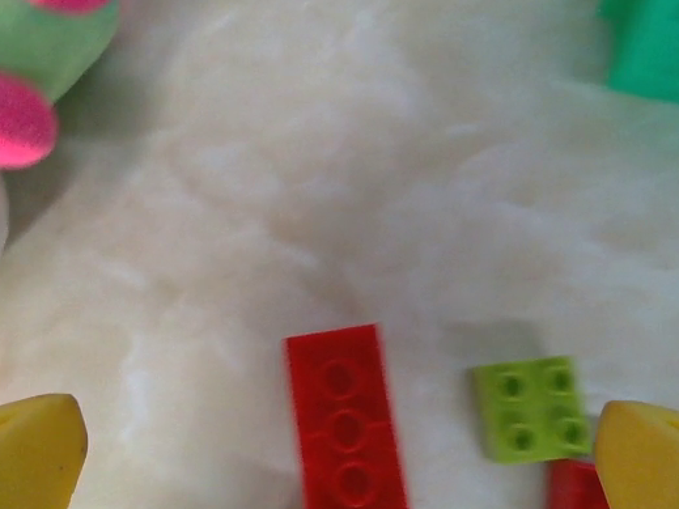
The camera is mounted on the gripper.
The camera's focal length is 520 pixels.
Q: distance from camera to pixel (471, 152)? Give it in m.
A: 0.212 m
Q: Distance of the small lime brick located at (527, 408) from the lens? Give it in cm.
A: 16.8 cm
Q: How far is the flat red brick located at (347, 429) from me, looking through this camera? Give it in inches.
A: 6.6 in
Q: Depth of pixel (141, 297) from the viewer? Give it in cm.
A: 19.7 cm
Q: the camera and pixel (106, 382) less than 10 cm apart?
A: no
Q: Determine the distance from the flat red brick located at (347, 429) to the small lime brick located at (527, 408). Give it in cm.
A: 5.9 cm
